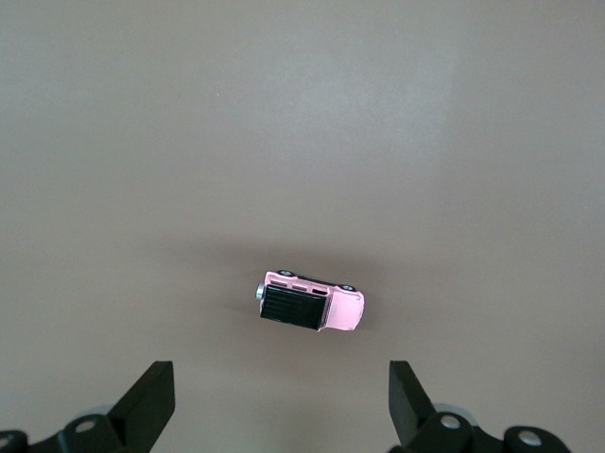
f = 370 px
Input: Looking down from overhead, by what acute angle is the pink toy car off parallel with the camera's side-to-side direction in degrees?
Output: approximately 13 degrees
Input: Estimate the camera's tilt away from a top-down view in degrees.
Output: approximately 10 degrees
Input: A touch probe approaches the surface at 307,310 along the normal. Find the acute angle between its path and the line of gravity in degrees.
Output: approximately 1 degree
